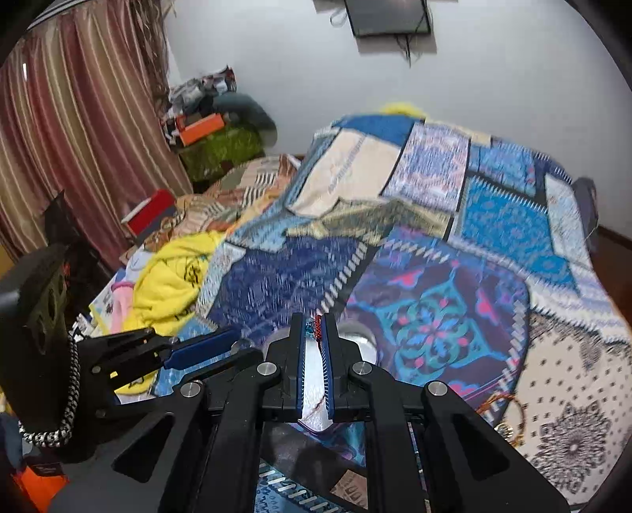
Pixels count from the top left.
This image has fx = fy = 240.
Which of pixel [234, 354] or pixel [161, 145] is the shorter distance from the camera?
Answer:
Pixel [234, 354] is the nearer one.
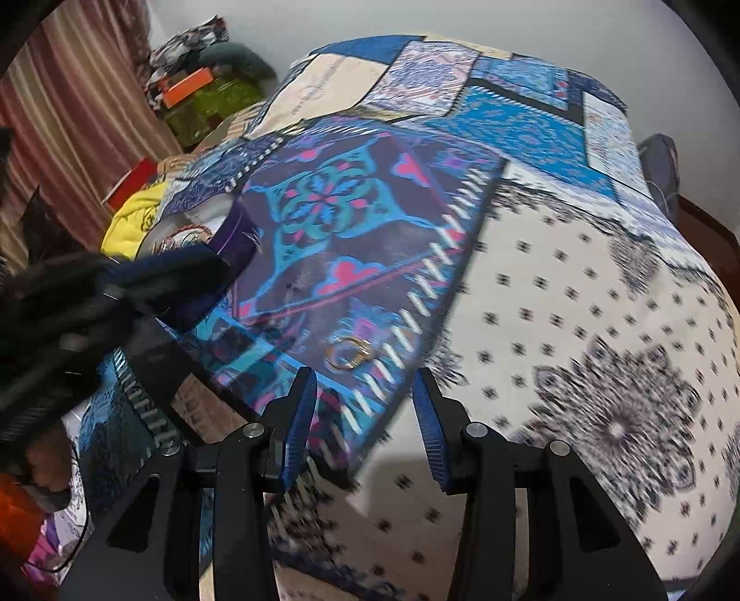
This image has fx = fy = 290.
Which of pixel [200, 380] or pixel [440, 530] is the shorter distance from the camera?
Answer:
Pixel [440, 530] is the nearer one.
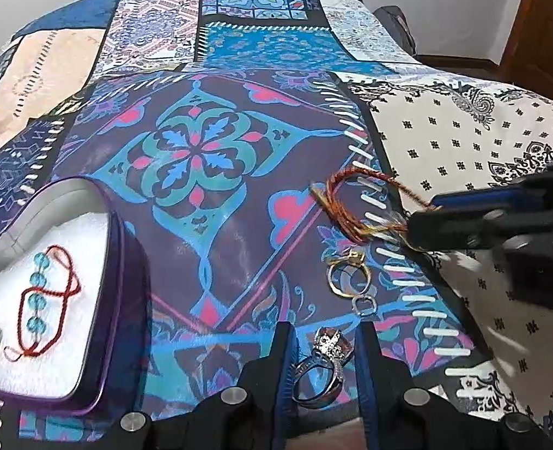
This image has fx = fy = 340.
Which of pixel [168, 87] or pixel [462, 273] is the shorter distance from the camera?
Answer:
Pixel [462, 273] is the nearer one.
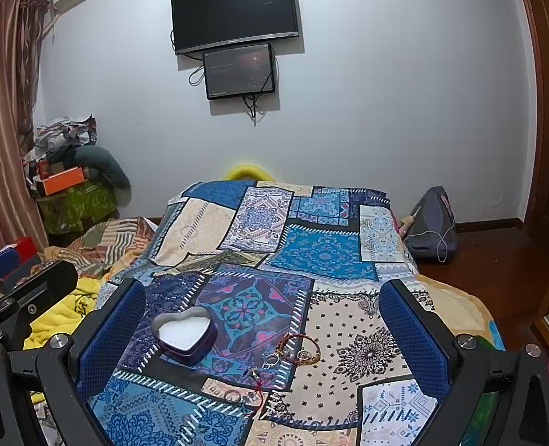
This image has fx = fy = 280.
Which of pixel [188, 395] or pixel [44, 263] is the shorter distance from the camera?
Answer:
Pixel [188, 395] is the nearer one.
